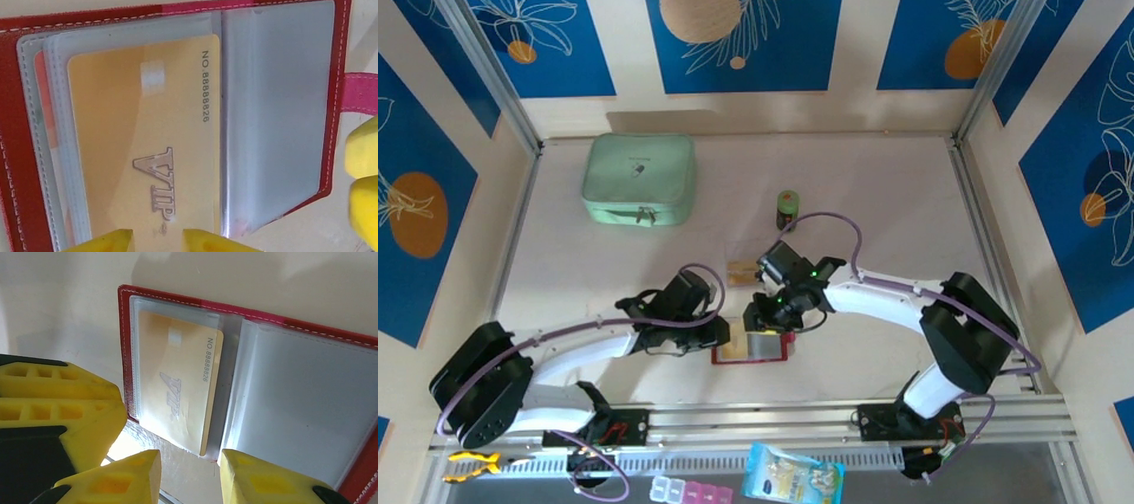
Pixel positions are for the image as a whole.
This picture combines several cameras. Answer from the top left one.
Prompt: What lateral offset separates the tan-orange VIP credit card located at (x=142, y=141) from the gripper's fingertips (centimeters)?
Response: I'd say 0.5 cm left.

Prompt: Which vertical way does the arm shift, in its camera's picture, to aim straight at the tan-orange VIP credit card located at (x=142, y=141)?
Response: Up, in the image.

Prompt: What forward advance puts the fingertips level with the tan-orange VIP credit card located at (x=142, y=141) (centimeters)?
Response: I'd say 2.6 cm.

